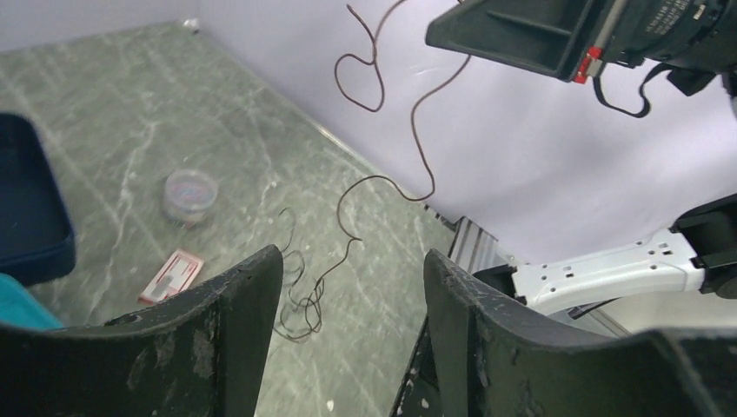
Q: From the camera's perspective, should a hand pushing the small red-and-white packet near (172,280) sideways away from the gripper start on its left or right side?
A: Right
Q: Gripper shoves the small red-and-white packet near (172,280) sideways, camera view: which way does it go, right or left?
A: Left
Q: Would the centre of the photo get closer to the teal bin near (23,313) if the teal bin near (23,313) were nudged slightly leftward?
A: No
